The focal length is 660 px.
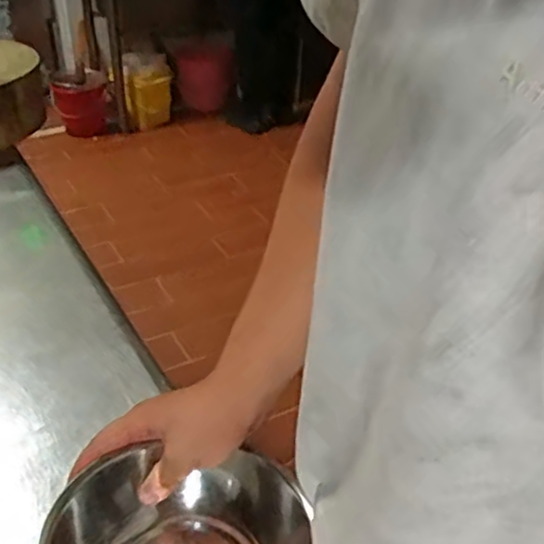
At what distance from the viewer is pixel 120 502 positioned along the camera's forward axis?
0.482m

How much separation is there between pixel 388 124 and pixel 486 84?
58 mm

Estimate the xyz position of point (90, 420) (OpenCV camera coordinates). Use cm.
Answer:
(-18.0, 14.7, 63.3)

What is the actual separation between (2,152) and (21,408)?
0.712 metres

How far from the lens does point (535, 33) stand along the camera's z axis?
183 millimetres

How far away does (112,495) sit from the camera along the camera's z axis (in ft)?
1.581

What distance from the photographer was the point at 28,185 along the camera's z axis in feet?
3.509

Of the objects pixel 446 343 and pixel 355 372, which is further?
pixel 355 372

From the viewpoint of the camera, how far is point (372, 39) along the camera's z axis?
0.252 m

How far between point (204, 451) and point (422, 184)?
299mm

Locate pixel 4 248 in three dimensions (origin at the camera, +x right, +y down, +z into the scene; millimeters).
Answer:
(-382, -33, 909)

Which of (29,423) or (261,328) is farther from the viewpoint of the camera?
(29,423)

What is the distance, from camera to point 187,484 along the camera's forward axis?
47.7 centimetres

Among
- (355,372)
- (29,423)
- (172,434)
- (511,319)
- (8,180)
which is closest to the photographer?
(511,319)

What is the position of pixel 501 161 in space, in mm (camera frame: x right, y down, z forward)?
(66, -31, 195)

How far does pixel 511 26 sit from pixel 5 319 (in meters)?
0.718

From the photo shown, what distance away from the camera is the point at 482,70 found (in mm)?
198

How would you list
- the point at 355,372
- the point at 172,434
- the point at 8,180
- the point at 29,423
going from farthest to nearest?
1. the point at 8,180
2. the point at 29,423
3. the point at 172,434
4. the point at 355,372

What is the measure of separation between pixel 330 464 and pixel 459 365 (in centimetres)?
16.0

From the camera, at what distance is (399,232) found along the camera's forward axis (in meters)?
0.256

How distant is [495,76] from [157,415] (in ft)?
1.207

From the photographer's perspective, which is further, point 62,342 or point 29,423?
point 62,342

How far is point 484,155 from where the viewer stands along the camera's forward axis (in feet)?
0.660
